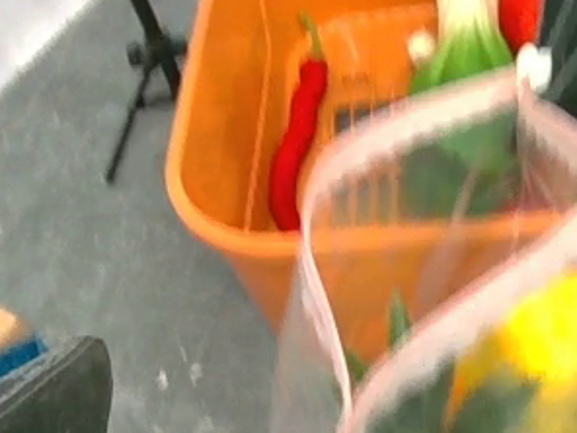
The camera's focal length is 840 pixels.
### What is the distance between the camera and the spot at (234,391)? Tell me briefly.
I'd estimate 57.8 centimeters.

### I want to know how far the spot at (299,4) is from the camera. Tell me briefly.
Roughly 73.1 centimeters.

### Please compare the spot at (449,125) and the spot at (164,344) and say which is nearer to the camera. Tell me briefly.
The spot at (449,125), it seems.

